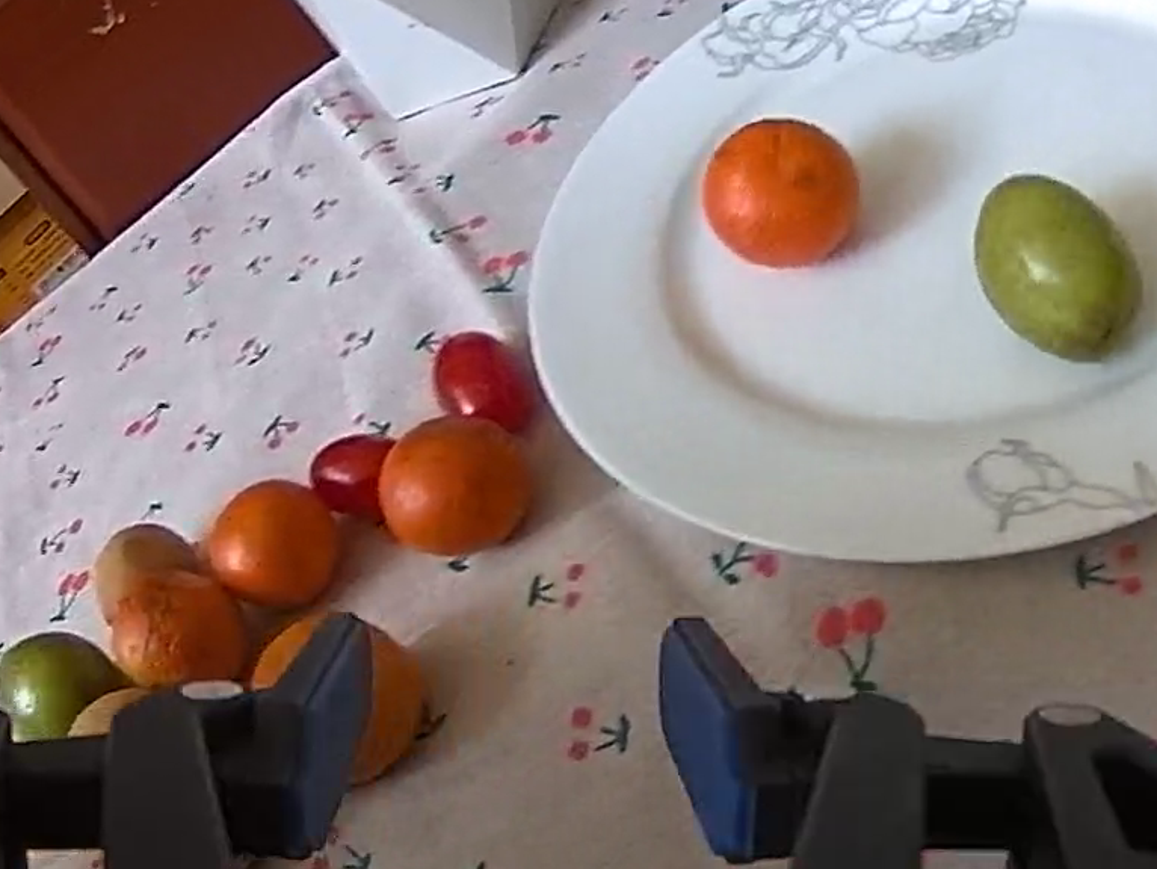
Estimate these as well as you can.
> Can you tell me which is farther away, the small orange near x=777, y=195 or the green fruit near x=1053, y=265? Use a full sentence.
Of the small orange near x=777, y=195 and the green fruit near x=1053, y=265, the one with the larger depth is the small orange.
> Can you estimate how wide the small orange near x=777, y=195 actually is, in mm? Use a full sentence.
Side to side, the width of the small orange near x=777, y=195 is about 34 mm.
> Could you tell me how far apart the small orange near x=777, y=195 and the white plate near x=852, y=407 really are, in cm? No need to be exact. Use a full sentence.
The actual distance between the small orange near x=777, y=195 and the white plate near x=852, y=407 is close to 5 cm.
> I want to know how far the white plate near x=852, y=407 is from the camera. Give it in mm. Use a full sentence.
Along the camera's viewing axis, the white plate near x=852, y=407 is 205 mm out.
